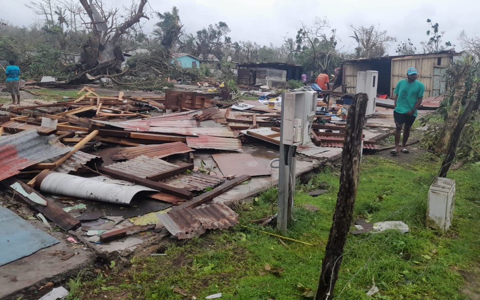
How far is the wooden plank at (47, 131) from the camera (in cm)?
593.0
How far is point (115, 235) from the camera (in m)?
3.570
